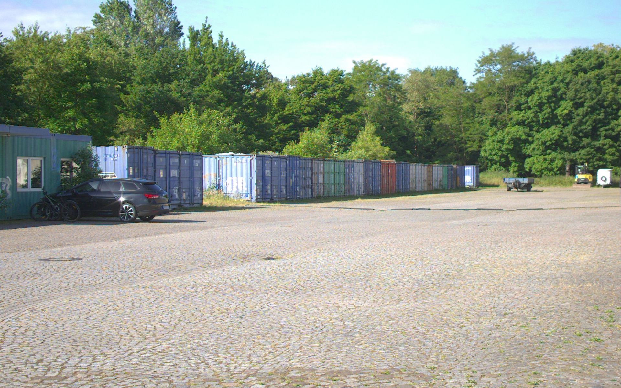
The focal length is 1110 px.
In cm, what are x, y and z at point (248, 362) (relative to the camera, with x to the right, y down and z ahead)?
(-48, 139, 897)

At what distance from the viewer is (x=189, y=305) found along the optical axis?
13.1m

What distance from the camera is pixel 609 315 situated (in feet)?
36.7

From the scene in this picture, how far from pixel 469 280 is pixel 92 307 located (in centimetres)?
523

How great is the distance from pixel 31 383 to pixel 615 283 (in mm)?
8365

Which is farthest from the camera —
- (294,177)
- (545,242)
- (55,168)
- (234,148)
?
(234,148)

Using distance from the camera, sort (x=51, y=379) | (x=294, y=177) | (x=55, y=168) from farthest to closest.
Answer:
(x=294, y=177) > (x=55, y=168) > (x=51, y=379)

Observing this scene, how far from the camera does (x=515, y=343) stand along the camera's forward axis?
9.64 meters

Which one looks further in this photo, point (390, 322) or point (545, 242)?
point (545, 242)

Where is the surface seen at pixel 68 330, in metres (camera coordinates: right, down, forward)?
(-2.38, 1.38, 10.96)

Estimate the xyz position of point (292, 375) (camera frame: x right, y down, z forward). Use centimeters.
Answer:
(-12, 139, 836)

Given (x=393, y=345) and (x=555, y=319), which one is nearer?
(x=393, y=345)

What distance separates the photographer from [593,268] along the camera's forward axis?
54.0 feet

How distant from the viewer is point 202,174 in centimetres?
5048

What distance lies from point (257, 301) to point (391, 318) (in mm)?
2438

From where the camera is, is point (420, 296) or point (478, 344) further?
point (420, 296)

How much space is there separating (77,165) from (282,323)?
3120 cm

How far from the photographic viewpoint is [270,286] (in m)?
15.0

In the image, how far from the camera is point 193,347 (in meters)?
9.90

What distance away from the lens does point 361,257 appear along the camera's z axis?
20729 millimetres

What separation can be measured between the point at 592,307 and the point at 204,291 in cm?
534

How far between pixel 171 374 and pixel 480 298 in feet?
17.2

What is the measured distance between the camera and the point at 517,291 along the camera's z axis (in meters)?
13.4
